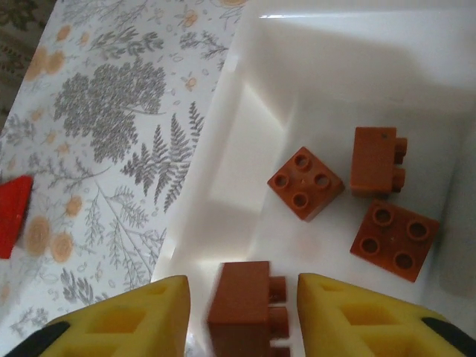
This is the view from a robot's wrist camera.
can u tell if the brown lego at (x=394, y=239) is left or right of gripper
Tell me briefly.
Right, judging by the image.
Along the line the hand is pointing, how far ahead of the fingertips does the brown lego at (x=394, y=239) lie, in centimeters? Tell me briefly.
Something like 4.6 cm.
Quick one: fingertip distance to the orange brick at (x=305, y=182), in centimeters? Tell me briefly.
Distance is 8.8 cm.
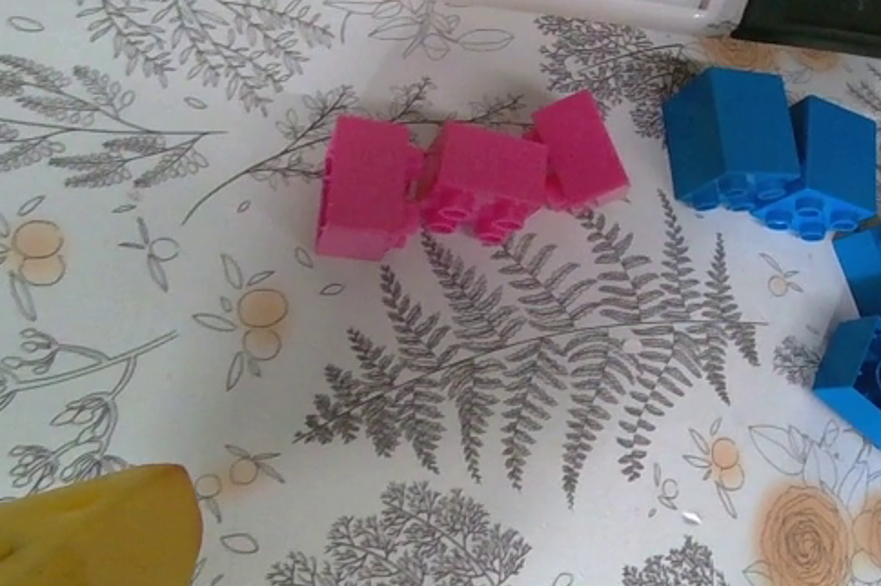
can u tell if the blue lego at (x=876, y=379) is left or right of gripper
Tell me briefly.
Right, judging by the image.
Along the line the hand is pointing, how far ahead of the fingertips does the pink lego at (x=588, y=177) lie, in centimeters? Tell me briefly.
Something like 12.8 cm.
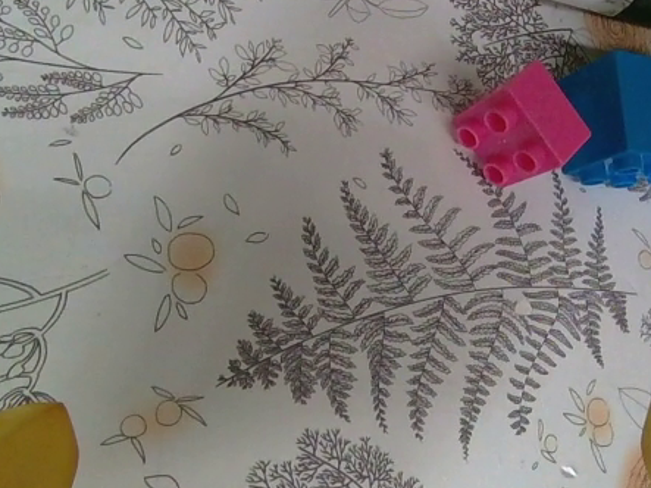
can u tell if the pink lego at (x=523, y=128) is left or right of gripper
Tell me briefly.
Right, judging by the image.
Along the line the hand is pointing, how far ahead of the fingertips does the pink lego at (x=523, y=128) lie, in centimeters? Tell me briefly.
Something like 10.8 cm.
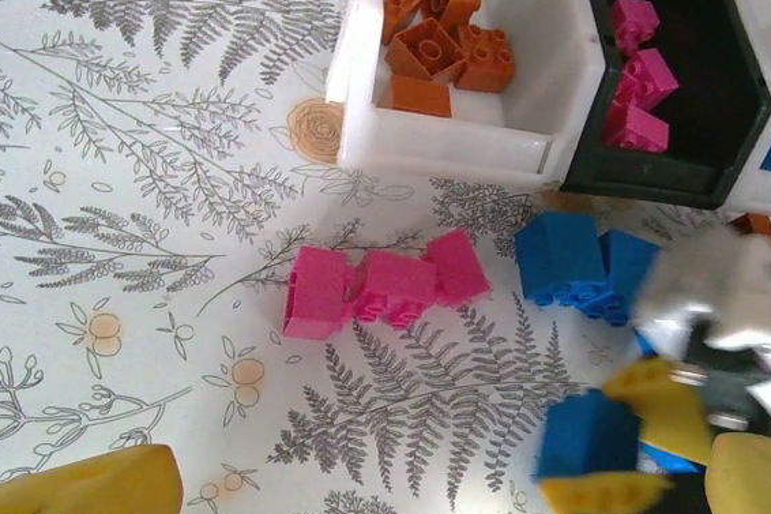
can u tell if the white container at (x=516, y=135) is left or right of gripper
Tell me briefly.
Right, judging by the image.
Along the line the hand is pointing, how far ahead of the fingertips does the black container at (x=719, y=108) lie, in centimeters? Tell me briefly.
Something like 26.5 cm.
